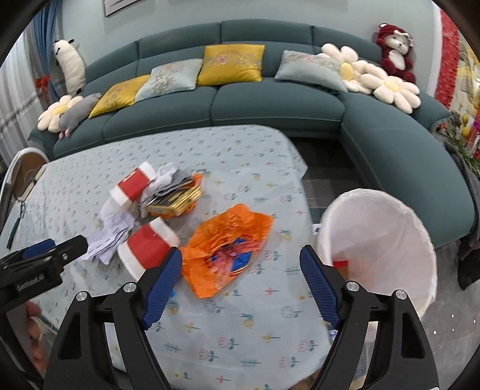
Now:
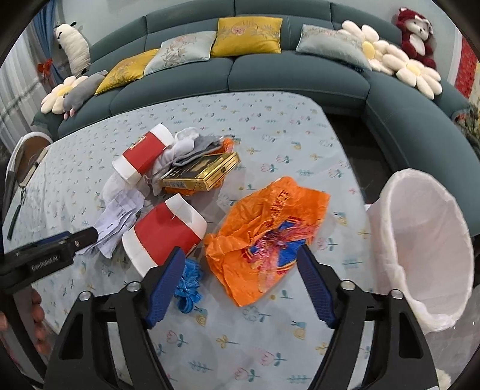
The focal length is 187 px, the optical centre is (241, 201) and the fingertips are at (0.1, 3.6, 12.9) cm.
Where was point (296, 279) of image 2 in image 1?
[246, 281]
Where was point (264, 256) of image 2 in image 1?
[221, 264]
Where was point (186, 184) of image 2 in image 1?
[164, 210]
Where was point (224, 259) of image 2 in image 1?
[189, 265]
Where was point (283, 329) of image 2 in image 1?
[235, 319]
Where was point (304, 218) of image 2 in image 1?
[253, 235]
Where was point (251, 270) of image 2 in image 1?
[210, 273]
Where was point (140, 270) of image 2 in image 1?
[132, 273]
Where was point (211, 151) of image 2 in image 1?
[184, 184]
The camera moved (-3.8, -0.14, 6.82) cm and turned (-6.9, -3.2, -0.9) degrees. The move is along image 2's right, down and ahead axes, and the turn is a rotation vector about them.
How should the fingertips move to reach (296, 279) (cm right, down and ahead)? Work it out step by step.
In image 1: (246, 281)
Lens distortion: too large to triangulate
Depth ~ 17.0 cm
Right of the camera ~ 5.5 cm
Down from the camera ~ 7.8 cm
Offset = (right, down, depth) - fingertips = (5.5, 7.8, 17.0) - (0.1, 3.6, 12.9) = (5.4, 4.2, 4.1) cm
Between the fingers? no
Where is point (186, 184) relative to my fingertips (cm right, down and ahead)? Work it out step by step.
In image 1: (164, 210)
Lens distortion: too large to triangulate
Depth ~ 18.4 cm
Right of the camera ~ -5.6 cm
Down from the camera ~ -1.8 cm
Offset = (right, down, depth) - fingertips = (-5.6, -1.8, 18.4) - (0.1, 3.6, 12.9) = (-5.7, -5.4, 5.5) cm
Between the fingers? no
